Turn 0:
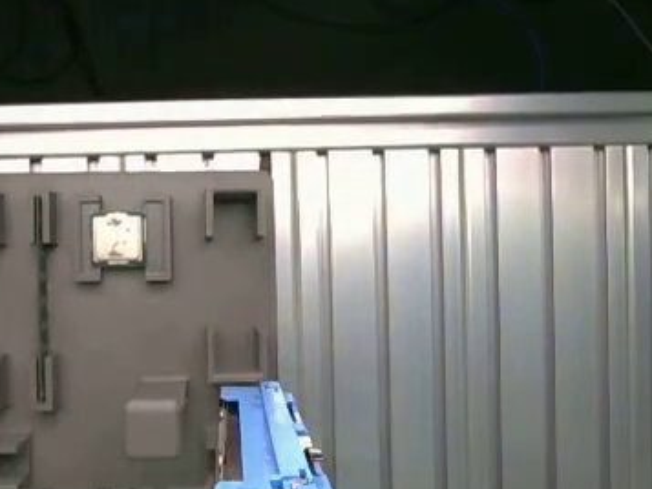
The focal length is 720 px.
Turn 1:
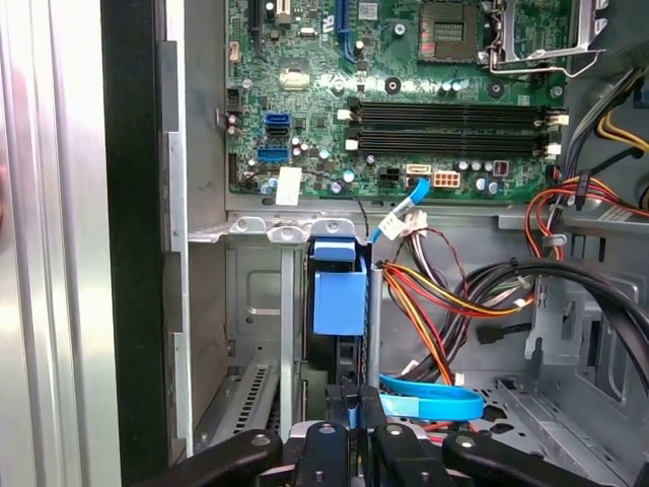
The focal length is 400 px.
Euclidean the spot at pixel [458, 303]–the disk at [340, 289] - 114 mm.
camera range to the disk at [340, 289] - 164 mm.
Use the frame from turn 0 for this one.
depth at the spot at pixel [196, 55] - 1329 mm.
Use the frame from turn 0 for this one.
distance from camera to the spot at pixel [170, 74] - 1320 mm.
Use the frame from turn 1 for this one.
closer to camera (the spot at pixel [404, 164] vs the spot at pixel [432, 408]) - The spot at pixel [432, 408].
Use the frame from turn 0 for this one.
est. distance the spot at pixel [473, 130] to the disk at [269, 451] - 392 mm.
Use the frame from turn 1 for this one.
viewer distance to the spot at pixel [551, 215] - 286 mm.
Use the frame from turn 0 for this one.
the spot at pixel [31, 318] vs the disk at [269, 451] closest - The disk at [269, 451].
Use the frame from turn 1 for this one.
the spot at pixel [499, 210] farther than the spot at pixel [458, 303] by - 61 mm.
